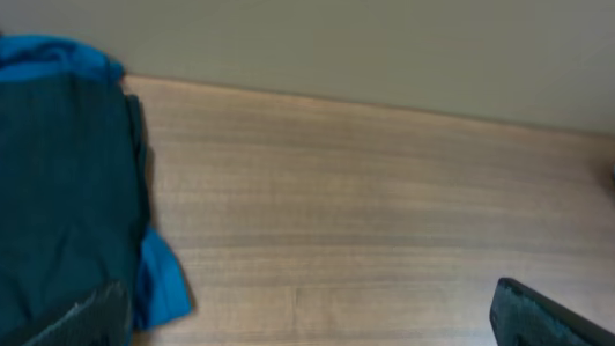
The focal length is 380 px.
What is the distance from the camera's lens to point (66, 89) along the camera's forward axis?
421mm

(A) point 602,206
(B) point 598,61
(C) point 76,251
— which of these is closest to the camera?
(C) point 76,251

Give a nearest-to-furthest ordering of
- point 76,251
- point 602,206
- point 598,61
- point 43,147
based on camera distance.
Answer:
point 76,251, point 43,147, point 598,61, point 602,206

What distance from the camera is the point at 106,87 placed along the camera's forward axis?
45.0 cm

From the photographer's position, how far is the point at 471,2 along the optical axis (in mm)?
429

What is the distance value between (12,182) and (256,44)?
29.6 centimetres

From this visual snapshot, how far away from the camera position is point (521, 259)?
469 mm

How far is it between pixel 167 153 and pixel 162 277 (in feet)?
0.518

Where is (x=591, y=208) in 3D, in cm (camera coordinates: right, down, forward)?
(42.5, 5.4, 54.9)

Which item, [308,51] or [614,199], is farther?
[614,199]

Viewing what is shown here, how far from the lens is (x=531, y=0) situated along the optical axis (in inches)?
16.86

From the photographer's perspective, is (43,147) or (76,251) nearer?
(76,251)

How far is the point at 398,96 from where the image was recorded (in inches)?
22.11

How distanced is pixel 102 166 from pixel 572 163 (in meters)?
0.678

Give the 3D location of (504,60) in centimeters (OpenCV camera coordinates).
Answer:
(27.3, -15.5, 50.8)

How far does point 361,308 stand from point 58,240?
290 millimetres

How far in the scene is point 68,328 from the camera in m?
0.073

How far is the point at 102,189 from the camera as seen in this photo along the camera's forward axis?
0.367 m

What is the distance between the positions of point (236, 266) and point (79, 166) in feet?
0.616

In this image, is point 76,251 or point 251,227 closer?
point 76,251

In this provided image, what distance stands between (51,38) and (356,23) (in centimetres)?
36.8

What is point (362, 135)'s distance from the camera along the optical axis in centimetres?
53.5

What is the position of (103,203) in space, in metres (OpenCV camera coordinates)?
(-0.192, 0.028, 0.355)
